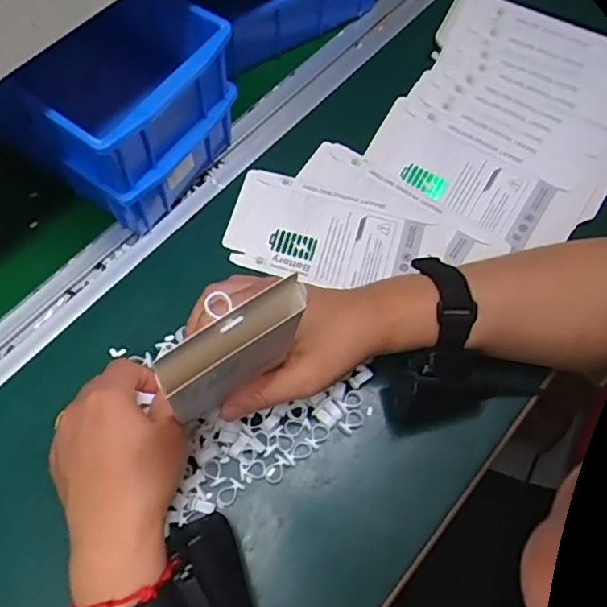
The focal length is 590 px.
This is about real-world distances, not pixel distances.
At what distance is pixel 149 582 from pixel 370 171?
344mm

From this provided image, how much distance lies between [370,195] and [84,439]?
28.8 centimetres

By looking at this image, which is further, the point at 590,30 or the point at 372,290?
the point at 590,30

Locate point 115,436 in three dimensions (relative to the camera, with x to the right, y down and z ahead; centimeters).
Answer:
(-10.5, 7.5, 33.0)

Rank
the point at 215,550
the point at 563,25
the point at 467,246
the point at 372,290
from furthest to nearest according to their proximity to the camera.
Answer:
the point at 563,25 → the point at 467,246 → the point at 372,290 → the point at 215,550

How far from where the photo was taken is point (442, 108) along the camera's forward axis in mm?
497

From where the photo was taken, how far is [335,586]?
0.387 meters

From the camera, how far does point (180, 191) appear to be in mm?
483

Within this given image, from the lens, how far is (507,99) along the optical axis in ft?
1.632

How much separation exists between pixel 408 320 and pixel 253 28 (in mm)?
310

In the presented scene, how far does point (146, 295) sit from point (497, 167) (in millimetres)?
320

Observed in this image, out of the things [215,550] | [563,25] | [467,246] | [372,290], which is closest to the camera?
[215,550]

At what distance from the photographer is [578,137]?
48.6 centimetres

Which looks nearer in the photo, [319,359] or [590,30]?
[319,359]

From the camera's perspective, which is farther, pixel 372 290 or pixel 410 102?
pixel 410 102

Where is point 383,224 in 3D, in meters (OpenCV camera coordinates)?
(0.065, -0.064, 0.477)

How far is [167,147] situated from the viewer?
430 mm

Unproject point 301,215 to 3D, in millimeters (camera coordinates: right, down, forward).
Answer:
(-2, -71, 476)

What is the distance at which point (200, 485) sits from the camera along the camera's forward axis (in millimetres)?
394

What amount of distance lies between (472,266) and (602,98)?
0.688 feet

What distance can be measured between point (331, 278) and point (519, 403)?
16.8 cm

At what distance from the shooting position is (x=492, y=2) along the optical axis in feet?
1.721

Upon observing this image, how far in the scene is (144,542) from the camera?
0.309 metres
